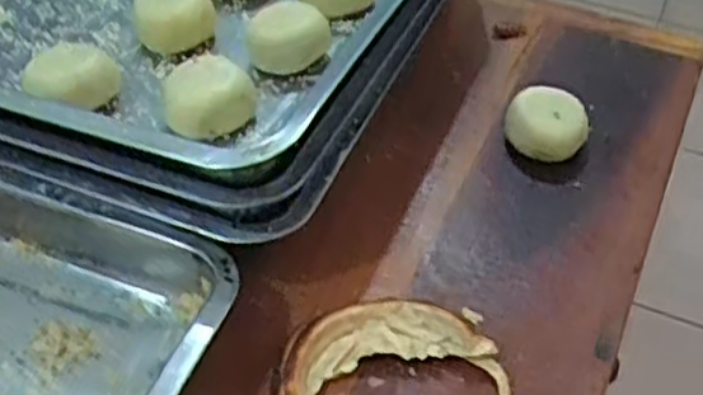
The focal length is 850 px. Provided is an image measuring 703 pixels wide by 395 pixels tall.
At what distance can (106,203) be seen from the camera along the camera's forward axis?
46.5 centimetres

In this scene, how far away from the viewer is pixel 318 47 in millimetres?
530

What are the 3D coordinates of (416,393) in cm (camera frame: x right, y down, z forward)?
(3.4, 10.3, 44.8)

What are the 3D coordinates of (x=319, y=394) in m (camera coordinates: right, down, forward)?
(-0.017, 0.103, 0.445)

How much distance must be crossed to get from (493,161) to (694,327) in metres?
0.774

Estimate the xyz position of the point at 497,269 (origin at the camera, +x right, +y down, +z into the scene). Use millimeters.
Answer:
(87, 43, 511)

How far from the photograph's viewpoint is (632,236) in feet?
1.714

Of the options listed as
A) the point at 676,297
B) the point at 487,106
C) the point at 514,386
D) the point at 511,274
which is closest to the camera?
the point at 514,386

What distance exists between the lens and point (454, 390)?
44.8cm

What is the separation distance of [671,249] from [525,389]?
0.807m

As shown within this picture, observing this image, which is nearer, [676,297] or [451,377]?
[451,377]

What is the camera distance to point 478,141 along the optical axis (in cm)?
57.9

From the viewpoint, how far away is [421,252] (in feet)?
1.702

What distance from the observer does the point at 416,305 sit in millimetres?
468

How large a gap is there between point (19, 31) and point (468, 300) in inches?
13.42

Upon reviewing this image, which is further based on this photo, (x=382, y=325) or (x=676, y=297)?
(x=676, y=297)

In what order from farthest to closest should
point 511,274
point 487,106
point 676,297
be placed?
point 676,297, point 487,106, point 511,274

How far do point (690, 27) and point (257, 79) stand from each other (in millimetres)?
1332

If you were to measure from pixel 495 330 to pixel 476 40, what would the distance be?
10.22 inches

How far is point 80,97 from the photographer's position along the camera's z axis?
1.574ft

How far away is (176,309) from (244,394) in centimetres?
6.2

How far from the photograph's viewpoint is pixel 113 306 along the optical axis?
18.44 inches

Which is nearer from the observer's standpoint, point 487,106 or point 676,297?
point 487,106
